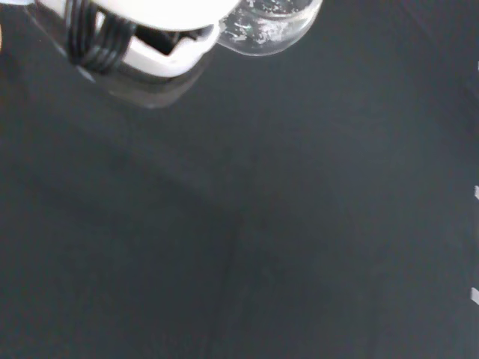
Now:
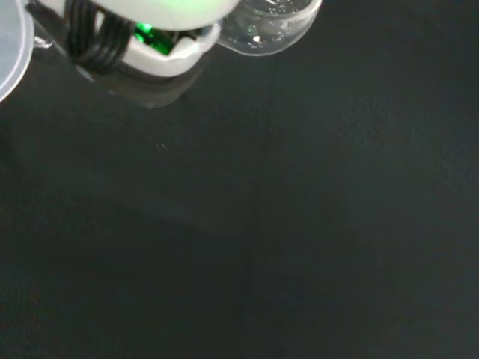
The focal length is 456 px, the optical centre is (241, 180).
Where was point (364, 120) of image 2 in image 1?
[358, 111]
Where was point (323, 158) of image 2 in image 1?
[318, 140]
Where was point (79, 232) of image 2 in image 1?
[79, 168]
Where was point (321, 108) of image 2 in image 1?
[322, 91]
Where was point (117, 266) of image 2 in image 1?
[113, 210]
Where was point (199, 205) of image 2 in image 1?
[200, 163]
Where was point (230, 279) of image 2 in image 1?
[220, 243]
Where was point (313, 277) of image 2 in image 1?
[295, 254]
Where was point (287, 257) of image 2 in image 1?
[274, 231]
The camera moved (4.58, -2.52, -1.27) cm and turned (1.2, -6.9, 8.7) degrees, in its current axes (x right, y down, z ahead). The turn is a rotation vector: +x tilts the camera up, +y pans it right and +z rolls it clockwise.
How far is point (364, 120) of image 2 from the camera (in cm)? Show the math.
Same point in image 1: (358, 111)
Lens distortion: small
Corrected for the turn = (358, 111) rotated by (-1.2, 6.9, -8.7) degrees = (406, 97)
Parallax in x = 406 - 364 = 42 px
Pixels from centre = 406 - 241 = 165 px
Depth = (focal length · move right - pixels from centre · move ahead) / parallax = (456 · 4.58 - 165 · (-1.27)) / 42 = (2088.48 - (-209.55)) / 42 = 2298.03 / 42 = 54.7 cm
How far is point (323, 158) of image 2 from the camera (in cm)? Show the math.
Same point in image 1: (318, 140)
Lens distortion: small
Corrected for the turn = (318, 140) rotated by (-1.2, 6.9, -8.7) degrees = (369, 133)
Parallax in x = 369 - 323 = 46 px
Pixels from centre = 369 - 241 = 128 px
Depth = (focal length · move right - pixels from centre · move ahead) / parallax = (456 · 4.58 - 128 · (-1.27)) / 46 = (2088.48 - (-162.56)) / 46 = 2251.04 / 46 = 48.9 cm
